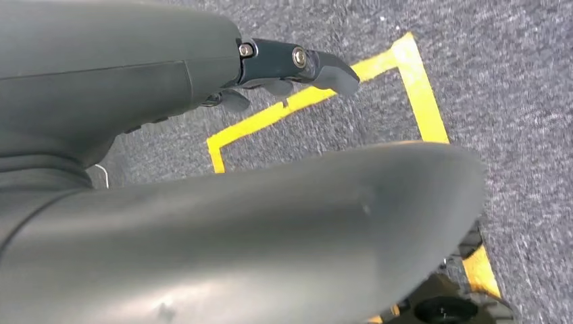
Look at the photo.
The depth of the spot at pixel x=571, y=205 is 21.5 centimetres.
